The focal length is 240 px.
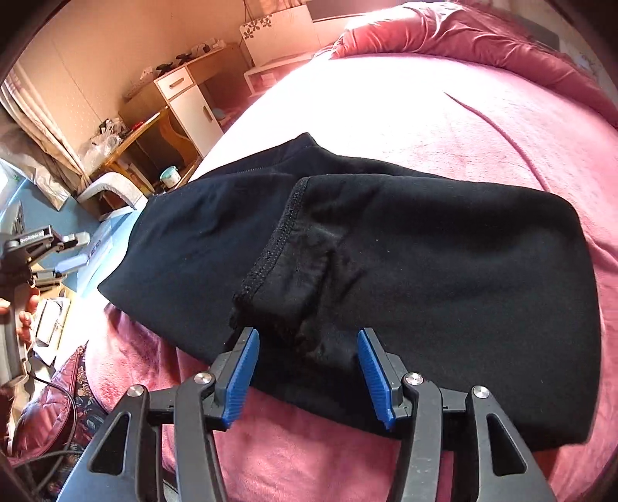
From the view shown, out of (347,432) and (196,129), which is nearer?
(347,432)

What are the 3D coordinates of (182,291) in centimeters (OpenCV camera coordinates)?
(-11.0, 1.9, 18.9)

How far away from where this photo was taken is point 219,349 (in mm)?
150

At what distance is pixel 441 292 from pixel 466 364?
46 millimetres

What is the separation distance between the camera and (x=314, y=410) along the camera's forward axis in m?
0.121

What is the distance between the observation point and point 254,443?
5.23 inches

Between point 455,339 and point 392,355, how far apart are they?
0.171 ft

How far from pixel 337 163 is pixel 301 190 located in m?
0.060

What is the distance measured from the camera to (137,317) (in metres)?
0.185

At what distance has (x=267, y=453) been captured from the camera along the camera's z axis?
0.127m

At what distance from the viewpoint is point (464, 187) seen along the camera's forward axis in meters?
0.135

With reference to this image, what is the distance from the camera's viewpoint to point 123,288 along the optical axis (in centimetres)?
21.7

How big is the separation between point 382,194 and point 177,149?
144.9cm

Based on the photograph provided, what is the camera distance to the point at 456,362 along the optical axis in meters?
0.104

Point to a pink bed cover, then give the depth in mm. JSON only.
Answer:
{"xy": [443, 115], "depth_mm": 252}

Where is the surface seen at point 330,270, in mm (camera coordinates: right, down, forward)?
(15, 0, 152)

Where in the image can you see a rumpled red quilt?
[482, 34]

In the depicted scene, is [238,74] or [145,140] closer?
[145,140]
